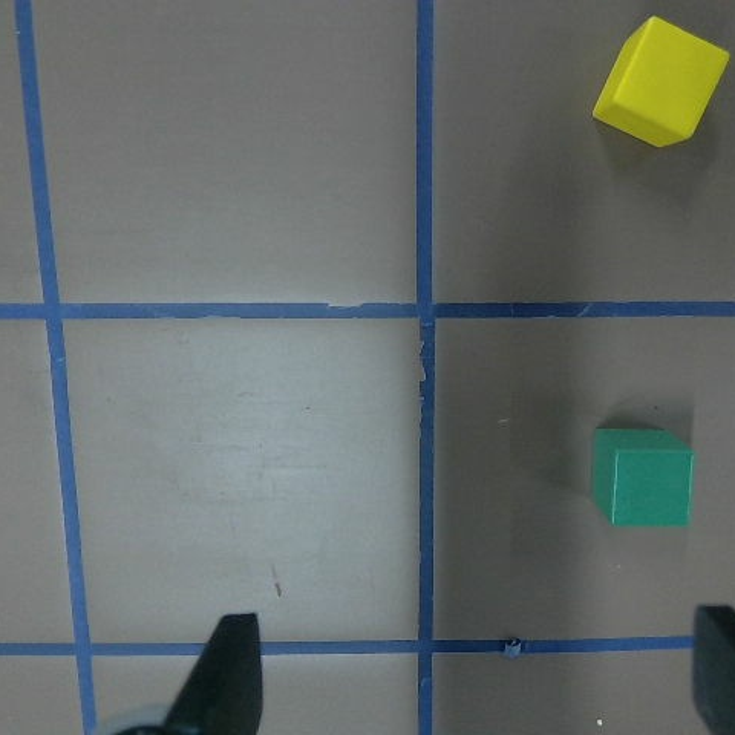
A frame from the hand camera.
* **sideways move to the green cube at pixel (642, 466):** Right by 122 mm
* **axial distance tip to the yellow cube at pixel (668, 69):** 249 mm
* **side shift to align with the yellow cube at pixel (668, 69):** Right by 122 mm
* **TCP vertical move in camera frame for the yellow cube at pixel (668, 69):** Up
* **remaining stroke from the fingertips to the green cube at pixel (642, 466):** 267 mm
